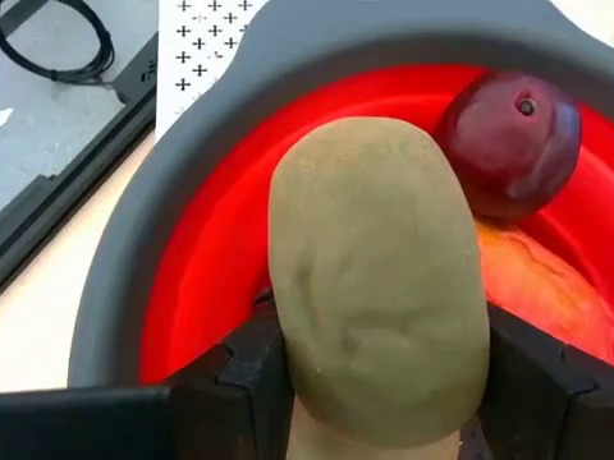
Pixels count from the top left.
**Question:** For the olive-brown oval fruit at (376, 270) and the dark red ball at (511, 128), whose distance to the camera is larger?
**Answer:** The dark red ball, I'd say.

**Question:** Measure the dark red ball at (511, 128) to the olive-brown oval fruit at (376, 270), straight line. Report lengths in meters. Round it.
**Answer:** ~0.07 meters

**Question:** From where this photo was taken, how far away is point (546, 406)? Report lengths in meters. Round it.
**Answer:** Its depth is about 0.06 meters.

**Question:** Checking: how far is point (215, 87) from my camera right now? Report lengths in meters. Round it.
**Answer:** Estimated at 0.12 meters.

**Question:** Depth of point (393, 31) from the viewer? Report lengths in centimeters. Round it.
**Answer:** Looks like 12 centimeters.

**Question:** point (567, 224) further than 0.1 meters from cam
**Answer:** yes

